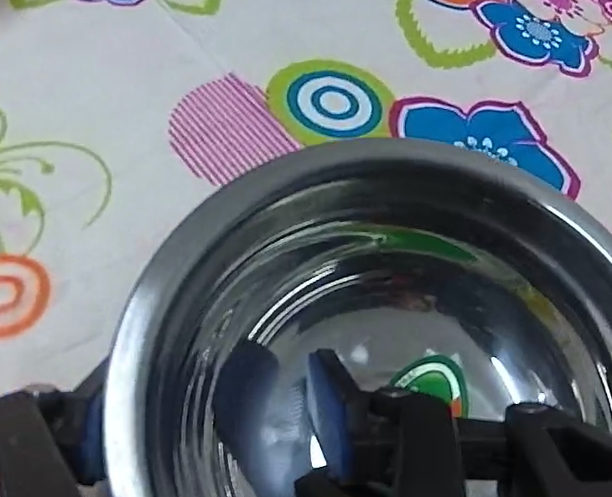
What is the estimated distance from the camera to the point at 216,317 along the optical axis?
139 millimetres

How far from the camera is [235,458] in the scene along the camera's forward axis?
144 mm

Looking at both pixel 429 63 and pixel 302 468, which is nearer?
pixel 302 468

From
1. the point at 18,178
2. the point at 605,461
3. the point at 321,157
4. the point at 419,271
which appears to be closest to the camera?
the point at 605,461

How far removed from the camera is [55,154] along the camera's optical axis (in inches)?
8.18

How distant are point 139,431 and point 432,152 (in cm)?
9.8

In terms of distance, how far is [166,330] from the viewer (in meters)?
0.12

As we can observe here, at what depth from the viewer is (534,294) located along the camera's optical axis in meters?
0.17

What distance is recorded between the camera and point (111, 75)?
0.23 m

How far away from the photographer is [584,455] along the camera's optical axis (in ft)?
0.28

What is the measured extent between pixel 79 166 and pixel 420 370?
133mm

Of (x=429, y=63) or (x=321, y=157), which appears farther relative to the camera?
(x=429, y=63)

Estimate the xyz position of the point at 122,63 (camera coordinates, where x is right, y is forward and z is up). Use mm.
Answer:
(-74, 239, 75)

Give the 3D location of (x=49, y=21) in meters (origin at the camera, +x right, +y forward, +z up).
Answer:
(-0.112, 0.245, 0.100)

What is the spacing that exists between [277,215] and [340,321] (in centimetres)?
4.0

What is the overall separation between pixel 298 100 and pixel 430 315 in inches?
4.43

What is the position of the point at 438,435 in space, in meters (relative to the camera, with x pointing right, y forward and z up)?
(0.020, 0.091, -0.029)

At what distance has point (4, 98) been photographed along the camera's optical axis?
0.22m

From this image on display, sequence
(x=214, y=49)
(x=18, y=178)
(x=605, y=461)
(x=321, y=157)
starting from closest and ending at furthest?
1. (x=605, y=461)
2. (x=321, y=157)
3. (x=18, y=178)
4. (x=214, y=49)

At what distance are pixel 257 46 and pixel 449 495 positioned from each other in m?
0.23

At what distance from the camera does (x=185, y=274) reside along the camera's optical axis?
127mm

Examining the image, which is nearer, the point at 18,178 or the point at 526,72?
the point at 18,178
